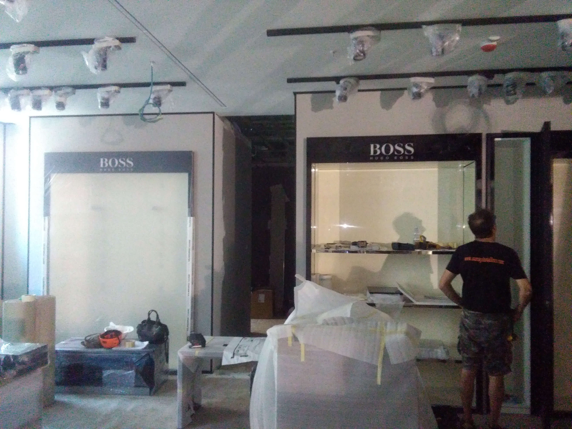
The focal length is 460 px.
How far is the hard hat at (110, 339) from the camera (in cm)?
458.1
